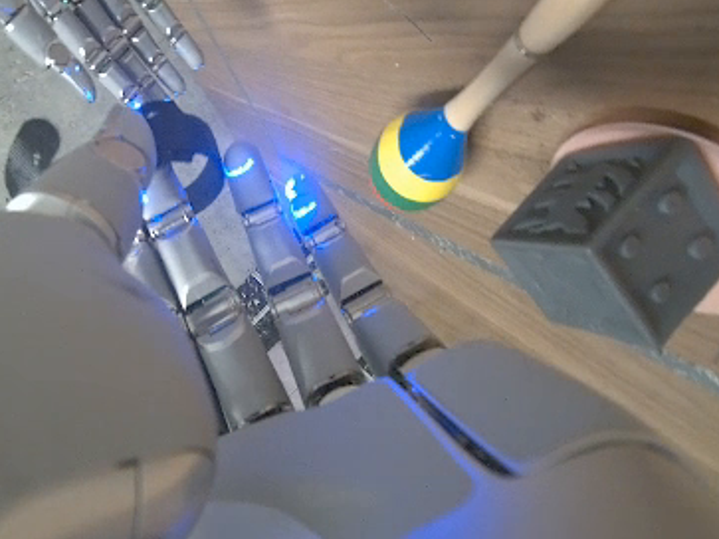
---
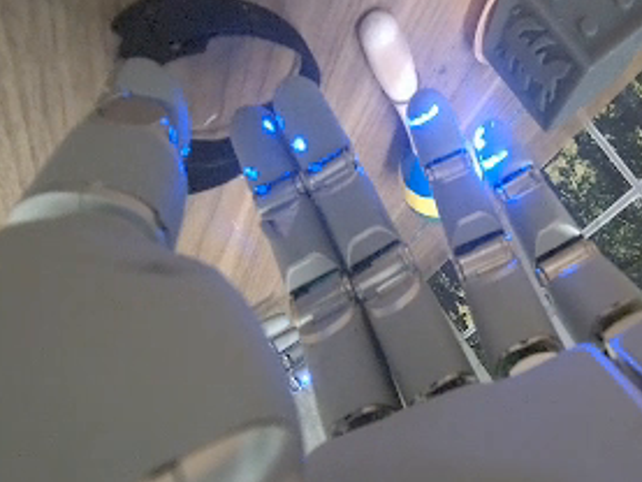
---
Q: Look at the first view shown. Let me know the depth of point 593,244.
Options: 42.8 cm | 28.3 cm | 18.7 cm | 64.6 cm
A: 18.7 cm
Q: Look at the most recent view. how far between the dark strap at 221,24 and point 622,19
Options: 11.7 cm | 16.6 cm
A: 16.6 cm
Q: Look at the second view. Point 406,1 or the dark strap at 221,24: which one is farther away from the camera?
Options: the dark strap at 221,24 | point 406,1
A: point 406,1
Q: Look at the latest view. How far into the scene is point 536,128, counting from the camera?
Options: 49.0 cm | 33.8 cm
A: 49.0 cm
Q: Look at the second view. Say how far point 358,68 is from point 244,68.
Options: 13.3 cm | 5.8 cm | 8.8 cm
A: 5.8 cm
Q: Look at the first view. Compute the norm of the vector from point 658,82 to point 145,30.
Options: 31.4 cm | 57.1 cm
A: 31.4 cm
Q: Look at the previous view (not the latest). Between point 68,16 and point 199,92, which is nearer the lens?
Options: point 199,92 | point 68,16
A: point 68,16
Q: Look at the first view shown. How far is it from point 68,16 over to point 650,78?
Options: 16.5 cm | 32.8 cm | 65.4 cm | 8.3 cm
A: 32.8 cm
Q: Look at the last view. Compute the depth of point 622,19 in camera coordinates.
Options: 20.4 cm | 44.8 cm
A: 20.4 cm
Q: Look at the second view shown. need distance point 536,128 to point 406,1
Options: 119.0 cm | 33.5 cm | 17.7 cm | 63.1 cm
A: 33.5 cm
